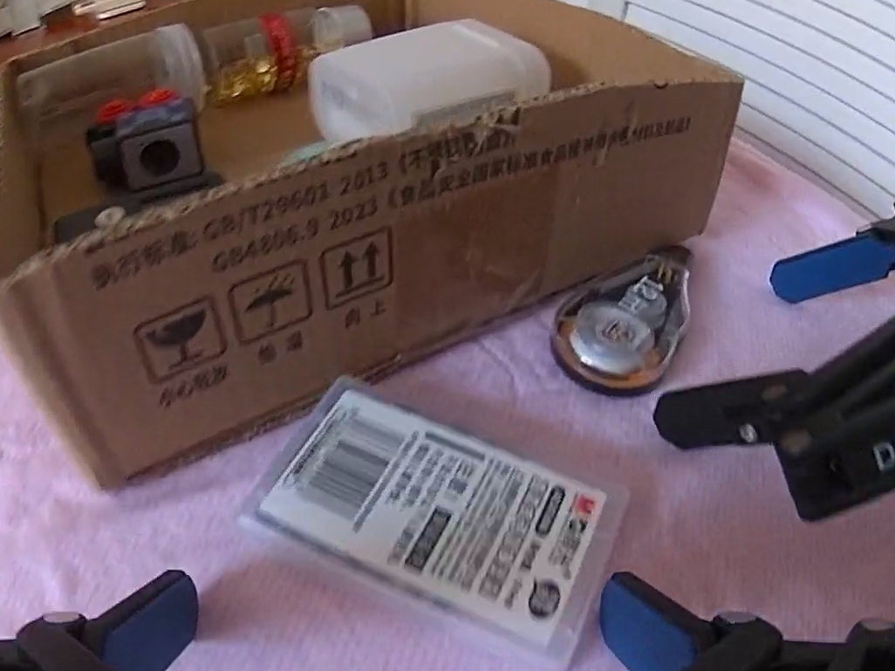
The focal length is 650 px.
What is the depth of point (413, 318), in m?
0.19
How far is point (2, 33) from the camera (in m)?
0.75
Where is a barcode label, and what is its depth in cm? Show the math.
Position in the image: (358, 450)
Edge pixels: (323, 446), (381, 481)
Size in pixels = sqrt((381 - 323)^2 + (481 - 446)^2) = 68 px
Actual size ≈ 1.9 cm
Depth = focal length * actual size / size in pixels = 650 * 1.9 / 68 = 18.2 cm
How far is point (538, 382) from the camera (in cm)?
20.0
